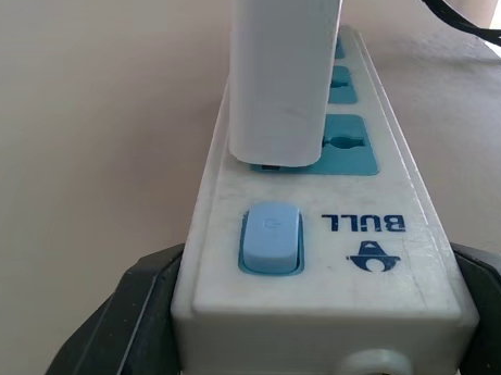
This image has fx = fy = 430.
viewer distance to the blue switch:
8.6 cm
charger pixel:
(285, 65)
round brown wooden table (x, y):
no round brown wooden table visible
